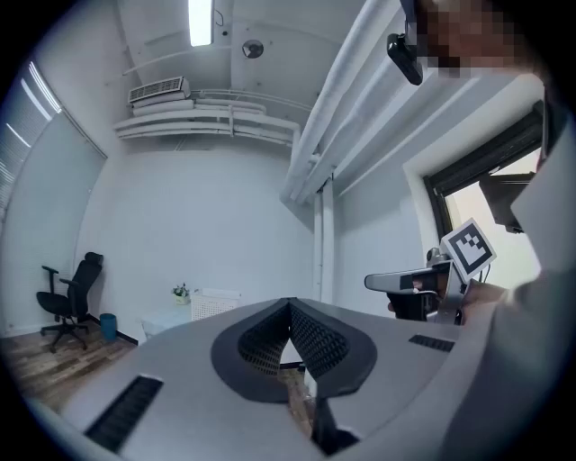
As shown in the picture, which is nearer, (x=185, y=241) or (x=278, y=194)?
(x=185, y=241)

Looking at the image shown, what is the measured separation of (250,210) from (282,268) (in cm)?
74.2

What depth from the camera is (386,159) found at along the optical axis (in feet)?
2.505

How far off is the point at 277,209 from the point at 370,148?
43.94 inches

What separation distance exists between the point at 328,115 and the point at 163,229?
184.3 centimetres

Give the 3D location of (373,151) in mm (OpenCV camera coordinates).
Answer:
(652, -617, 862)

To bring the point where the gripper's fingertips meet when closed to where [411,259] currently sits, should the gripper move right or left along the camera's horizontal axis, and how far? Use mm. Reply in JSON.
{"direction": "right", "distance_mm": 663}

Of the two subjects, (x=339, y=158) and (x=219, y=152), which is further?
(x=219, y=152)

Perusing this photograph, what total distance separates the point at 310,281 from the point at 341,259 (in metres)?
0.441

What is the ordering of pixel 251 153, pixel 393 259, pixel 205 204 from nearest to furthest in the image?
pixel 393 259 < pixel 205 204 < pixel 251 153

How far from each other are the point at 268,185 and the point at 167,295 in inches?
66.87

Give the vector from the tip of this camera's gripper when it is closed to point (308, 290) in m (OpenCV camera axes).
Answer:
(0.214, 0.598, 1.324)

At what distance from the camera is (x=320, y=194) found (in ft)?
4.342

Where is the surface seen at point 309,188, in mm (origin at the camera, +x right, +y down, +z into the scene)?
(209, -431, 1317)

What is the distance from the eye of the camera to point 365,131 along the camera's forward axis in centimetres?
64.1

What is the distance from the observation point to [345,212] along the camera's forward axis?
1.259 metres

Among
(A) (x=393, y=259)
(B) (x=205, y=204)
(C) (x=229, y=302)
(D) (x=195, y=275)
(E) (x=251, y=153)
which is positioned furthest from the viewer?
(E) (x=251, y=153)

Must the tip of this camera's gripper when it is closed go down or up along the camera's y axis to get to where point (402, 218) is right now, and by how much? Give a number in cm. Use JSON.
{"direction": "up", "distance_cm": 13.3}

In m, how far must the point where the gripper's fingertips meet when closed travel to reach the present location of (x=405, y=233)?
0.852

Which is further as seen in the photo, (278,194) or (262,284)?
(278,194)

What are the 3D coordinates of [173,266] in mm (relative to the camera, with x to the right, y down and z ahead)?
(-1206, 361, 1161)

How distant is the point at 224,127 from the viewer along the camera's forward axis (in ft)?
4.398

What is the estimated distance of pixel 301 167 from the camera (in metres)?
1.047

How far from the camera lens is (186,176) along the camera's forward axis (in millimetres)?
1419

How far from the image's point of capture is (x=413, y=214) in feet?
1.946

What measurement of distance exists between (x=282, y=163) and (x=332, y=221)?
1182 mm

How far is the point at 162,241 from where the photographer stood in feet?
3.885
